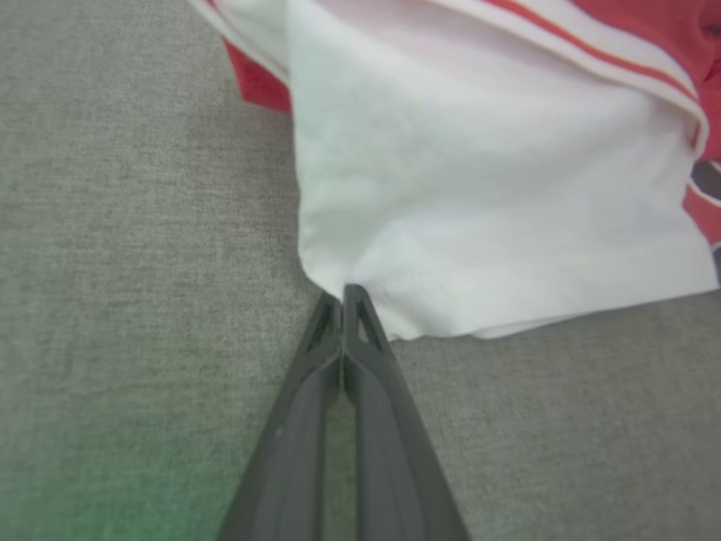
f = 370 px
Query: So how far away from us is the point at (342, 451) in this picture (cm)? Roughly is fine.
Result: 9 cm
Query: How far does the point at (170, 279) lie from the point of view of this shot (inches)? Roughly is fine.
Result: 4 in
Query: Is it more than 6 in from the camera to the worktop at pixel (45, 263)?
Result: no
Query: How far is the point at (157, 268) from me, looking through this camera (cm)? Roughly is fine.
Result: 9 cm
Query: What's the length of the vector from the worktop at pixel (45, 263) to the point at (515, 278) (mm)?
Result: 126 mm
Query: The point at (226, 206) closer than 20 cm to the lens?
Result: yes
